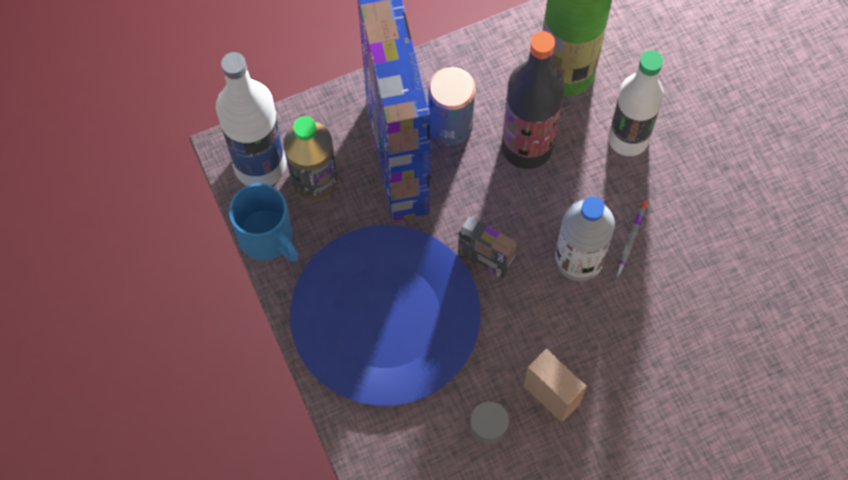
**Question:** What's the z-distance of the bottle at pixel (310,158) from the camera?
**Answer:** about 1.91 m

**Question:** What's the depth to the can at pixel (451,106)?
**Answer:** about 1.94 m

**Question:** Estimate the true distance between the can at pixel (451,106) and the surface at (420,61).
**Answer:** about 0.19 m

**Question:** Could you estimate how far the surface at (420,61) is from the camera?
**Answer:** about 2.11 m

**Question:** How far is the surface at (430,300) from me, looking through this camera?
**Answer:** about 1.96 m

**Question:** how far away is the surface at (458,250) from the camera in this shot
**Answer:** about 1.98 m

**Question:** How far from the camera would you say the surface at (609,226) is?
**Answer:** about 1.86 m

